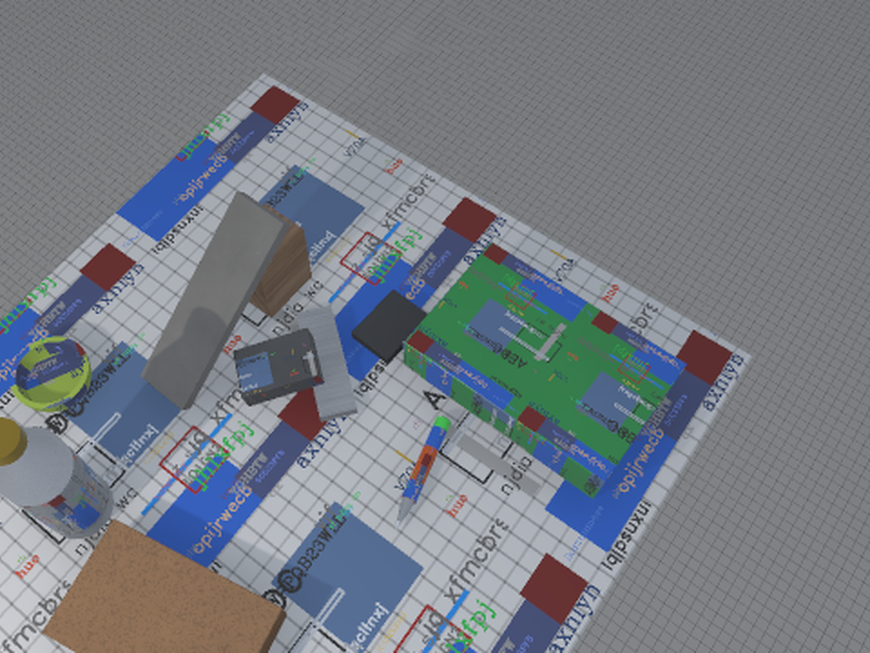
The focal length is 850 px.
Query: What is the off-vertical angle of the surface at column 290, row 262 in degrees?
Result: 0 deg
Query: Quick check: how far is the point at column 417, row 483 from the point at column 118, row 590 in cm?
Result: 25.1 centimeters
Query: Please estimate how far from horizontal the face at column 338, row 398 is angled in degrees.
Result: 0 deg
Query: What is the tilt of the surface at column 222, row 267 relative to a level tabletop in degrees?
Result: 36 deg
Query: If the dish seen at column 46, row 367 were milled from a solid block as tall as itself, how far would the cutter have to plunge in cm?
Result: 1.7 centimeters
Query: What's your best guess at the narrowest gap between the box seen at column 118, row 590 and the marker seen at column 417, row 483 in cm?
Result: 10.9 centimeters
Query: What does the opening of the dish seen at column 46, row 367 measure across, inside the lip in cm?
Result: 6.0 centimeters
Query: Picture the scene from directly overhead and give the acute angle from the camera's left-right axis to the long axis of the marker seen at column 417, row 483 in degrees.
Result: 68 deg
